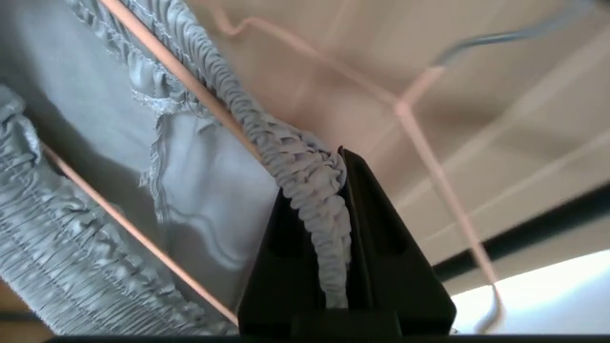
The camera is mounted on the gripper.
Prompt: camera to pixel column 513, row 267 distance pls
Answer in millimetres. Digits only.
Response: 864

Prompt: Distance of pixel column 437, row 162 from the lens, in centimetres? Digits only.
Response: 48.6

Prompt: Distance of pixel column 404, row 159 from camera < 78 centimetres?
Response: Yes.

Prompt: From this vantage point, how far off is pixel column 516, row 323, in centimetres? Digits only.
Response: 89.5

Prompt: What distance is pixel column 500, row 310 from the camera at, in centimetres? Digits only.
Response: 92.2

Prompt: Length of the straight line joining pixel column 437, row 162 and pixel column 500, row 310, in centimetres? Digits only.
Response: 72.4

